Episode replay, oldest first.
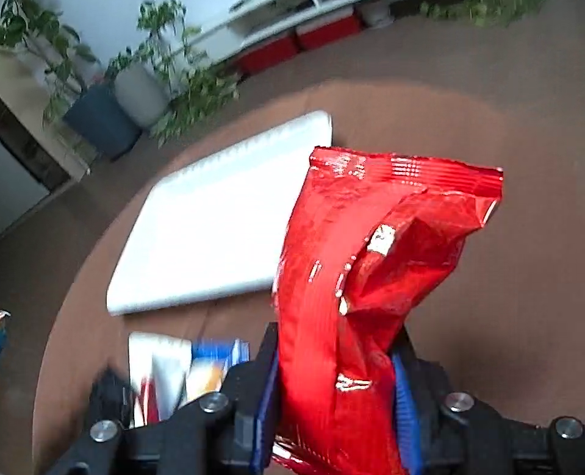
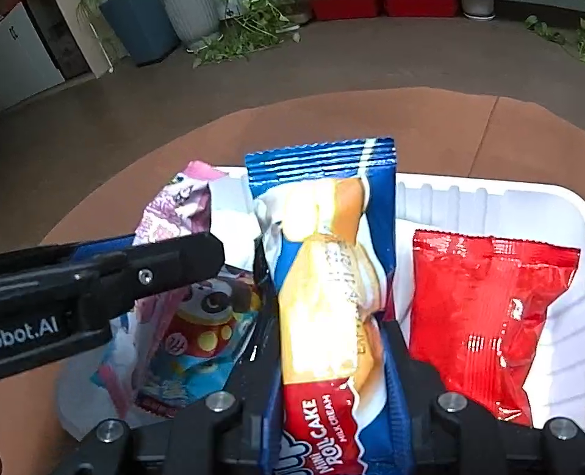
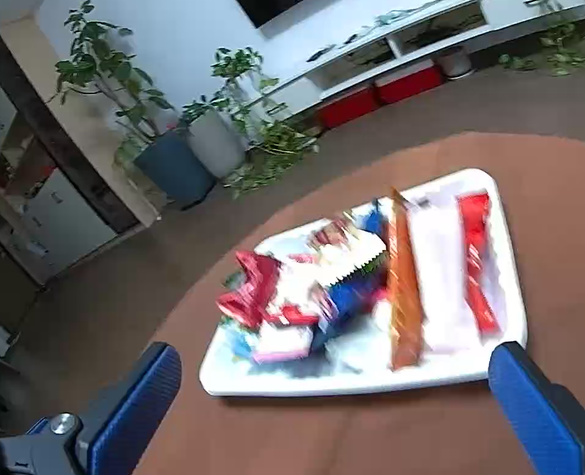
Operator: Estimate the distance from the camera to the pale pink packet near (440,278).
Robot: Approx. 0.20 m.
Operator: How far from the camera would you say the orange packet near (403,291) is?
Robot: Approx. 0.21 m.
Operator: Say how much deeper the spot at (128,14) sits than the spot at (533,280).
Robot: Approx. 1.98 m.
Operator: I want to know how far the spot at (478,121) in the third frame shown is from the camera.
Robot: Approx. 1.43 m.
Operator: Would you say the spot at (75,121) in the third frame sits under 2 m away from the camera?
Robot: No.
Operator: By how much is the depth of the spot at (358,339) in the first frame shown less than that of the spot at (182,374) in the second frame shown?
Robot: 0.08 m.
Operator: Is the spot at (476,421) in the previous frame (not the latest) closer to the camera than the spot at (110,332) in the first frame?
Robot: Yes.
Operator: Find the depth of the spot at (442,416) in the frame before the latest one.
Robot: Approx. 0.07 m.
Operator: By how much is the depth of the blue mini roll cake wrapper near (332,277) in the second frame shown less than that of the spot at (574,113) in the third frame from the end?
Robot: 0.80 m.
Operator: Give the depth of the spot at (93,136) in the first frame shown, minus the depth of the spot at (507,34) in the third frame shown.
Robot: 0.74 m.
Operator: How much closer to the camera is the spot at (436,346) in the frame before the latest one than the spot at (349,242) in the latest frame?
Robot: 0.13 m.
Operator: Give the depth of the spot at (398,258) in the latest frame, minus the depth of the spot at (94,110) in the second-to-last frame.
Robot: -1.87 m.
